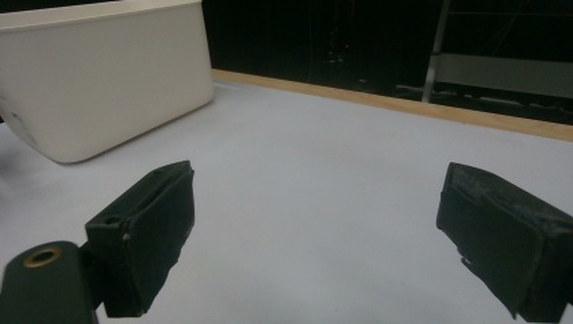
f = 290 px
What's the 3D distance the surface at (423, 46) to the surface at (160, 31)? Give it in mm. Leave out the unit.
1605
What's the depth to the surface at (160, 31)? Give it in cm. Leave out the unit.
35.6
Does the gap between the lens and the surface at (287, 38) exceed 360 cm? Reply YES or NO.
NO
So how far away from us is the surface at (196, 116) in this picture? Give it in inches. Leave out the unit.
17.1
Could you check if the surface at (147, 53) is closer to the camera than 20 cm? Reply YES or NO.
NO
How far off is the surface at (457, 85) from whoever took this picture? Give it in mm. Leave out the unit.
1592
